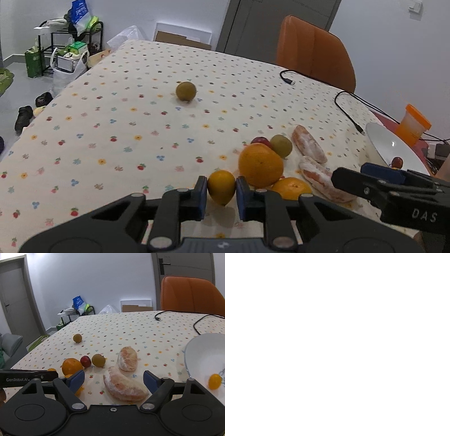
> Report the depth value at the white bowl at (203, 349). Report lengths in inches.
7.6
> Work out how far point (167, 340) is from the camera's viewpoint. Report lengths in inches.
11.1
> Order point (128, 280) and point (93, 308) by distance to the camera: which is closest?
point (128, 280)
